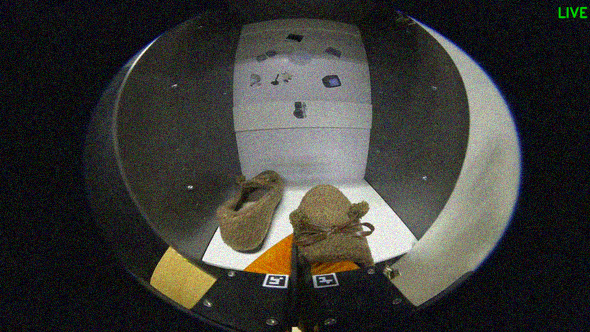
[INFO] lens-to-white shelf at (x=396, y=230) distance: 20.0 centimetres
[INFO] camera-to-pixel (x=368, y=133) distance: 34.9 centimetres
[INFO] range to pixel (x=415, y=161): 18.9 centimetres
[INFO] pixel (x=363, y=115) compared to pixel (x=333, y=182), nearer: pixel (x=363, y=115)
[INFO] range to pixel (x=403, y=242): 17.1 centimetres
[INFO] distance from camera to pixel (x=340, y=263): 8.4 centimetres
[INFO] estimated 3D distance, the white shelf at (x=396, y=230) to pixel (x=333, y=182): 23.4 centimetres
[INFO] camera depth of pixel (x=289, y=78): 29.3 centimetres
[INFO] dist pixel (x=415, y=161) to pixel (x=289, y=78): 33.1 centimetres
